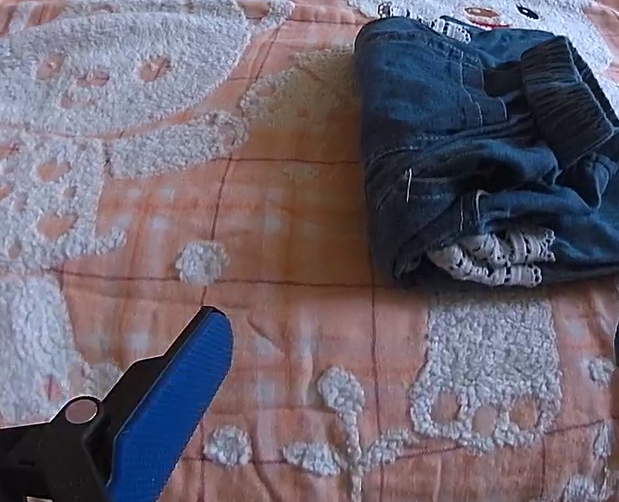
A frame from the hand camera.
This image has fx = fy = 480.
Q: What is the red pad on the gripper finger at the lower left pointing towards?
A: The pad on that gripper finger is blue, not red, and it points up and to the right.
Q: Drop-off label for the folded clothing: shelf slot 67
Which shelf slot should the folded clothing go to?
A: The folded clothing should go to shelf slot 67.
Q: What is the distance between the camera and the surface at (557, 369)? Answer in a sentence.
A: The surface at (557, 369) is at a depth of 0.199 metres.
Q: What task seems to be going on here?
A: It looks like a gripper is being used to fold or handle a piece of clothing on a blanket.
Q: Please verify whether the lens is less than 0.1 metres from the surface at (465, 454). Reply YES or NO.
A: NO
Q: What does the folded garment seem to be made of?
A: It seems to be made of denim, with white lace trim.
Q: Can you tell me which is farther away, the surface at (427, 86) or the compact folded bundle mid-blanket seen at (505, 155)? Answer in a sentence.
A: Of the two, the surface at (427, 86) and the compact folded bundle mid-blanket seen at (505, 155), the farther is the surface at (427, 86).
